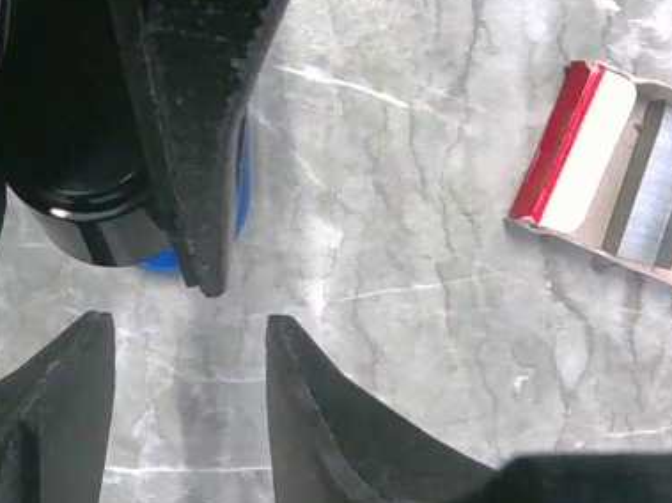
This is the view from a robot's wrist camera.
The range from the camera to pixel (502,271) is 18.7 centimeters.
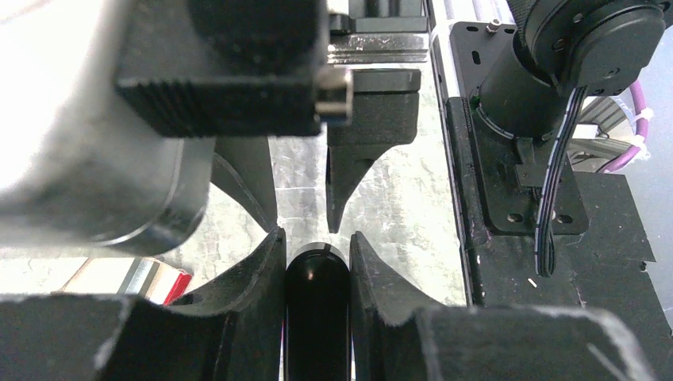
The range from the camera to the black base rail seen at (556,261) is 22.4 centimeters.
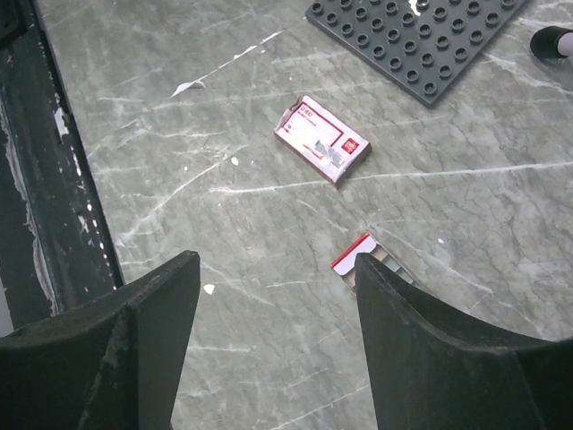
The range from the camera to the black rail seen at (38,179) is 37.8 centimeters.
